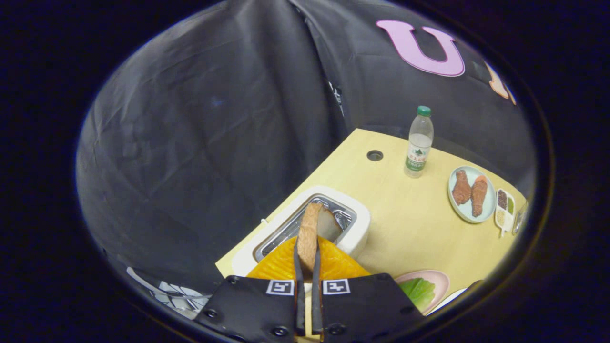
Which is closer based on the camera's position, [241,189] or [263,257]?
[263,257]

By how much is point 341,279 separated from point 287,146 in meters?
0.58

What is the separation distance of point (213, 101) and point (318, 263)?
527 millimetres

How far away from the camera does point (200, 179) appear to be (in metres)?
0.43

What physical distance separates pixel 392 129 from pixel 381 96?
171mm

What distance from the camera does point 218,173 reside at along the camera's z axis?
47.4 cm

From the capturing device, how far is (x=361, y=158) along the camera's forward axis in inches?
19.41

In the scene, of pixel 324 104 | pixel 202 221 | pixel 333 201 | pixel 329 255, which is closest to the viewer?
pixel 329 255

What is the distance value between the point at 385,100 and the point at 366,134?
0.19m

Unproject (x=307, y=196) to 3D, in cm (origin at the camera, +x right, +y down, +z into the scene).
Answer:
(-0.2, 3.3, 23.3)

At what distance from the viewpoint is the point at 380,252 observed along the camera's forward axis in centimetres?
27.4

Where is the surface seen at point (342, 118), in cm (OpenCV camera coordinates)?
(15.3, -31.1, 66.2)

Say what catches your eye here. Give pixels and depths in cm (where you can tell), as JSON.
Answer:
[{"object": "pale wooden table", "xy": [409, 223], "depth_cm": 29.7}, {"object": "clear plastic bottle", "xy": [419, 142]}, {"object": "toaster", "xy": [355, 223], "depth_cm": 17.8}, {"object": "pink tray", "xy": [441, 280]}, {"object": "leafy greens", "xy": [419, 290]}, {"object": "pale round plate", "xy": [472, 194]}]

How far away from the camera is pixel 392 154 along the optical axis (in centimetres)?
46.9

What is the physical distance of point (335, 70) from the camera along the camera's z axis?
1.555 ft

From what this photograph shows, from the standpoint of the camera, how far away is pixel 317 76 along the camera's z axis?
49.7 cm

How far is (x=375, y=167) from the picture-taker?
1.472 feet
